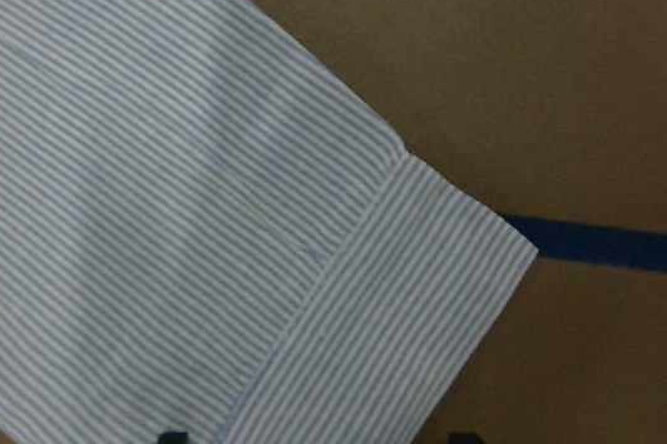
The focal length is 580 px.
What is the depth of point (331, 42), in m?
0.16
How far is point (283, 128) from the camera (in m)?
0.16
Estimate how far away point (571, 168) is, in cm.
15.0
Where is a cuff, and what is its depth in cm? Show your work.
Position in the image: (405, 317)
Endpoints: (309, 293), (446, 387)
Apparent size = sqrt((446 - 309)^2 + (387 - 293)^2) = 166 px
True size: about 4.3 cm
Distance = focal length * true size / apparent size = 580 * 4.3 / 166 = 15.0 cm
